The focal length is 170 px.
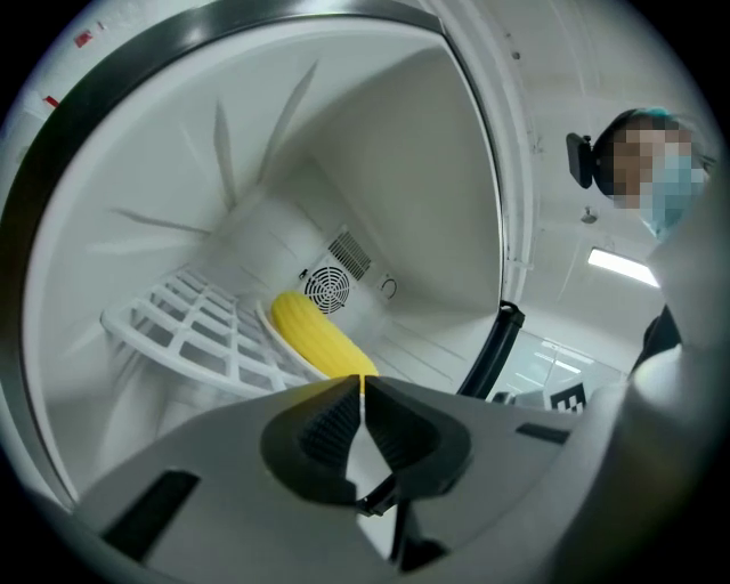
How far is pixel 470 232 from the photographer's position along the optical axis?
176 millimetres

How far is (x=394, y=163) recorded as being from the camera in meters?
0.157

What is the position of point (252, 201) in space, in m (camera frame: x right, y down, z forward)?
(-0.139, -0.112, 0.176)

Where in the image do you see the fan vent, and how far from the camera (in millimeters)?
[326, 288], 274 millimeters

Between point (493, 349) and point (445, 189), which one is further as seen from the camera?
point (493, 349)

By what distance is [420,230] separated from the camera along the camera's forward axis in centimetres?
22.8

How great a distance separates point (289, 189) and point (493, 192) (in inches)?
9.37

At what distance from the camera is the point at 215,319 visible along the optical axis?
0.371ft

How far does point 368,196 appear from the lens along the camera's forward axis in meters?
0.227

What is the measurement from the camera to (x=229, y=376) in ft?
0.235

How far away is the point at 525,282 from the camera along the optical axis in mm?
1825

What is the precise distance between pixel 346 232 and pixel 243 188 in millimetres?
170

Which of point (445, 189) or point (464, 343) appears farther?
point (464, 343)

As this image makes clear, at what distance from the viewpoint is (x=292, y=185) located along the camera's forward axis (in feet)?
0.664

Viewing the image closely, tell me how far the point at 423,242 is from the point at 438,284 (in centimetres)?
10.5

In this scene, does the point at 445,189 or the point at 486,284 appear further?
the point at 486,284

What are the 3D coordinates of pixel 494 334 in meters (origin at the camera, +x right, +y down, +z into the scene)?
(0.232, 0.077, 0.261)

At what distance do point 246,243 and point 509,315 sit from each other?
437mm
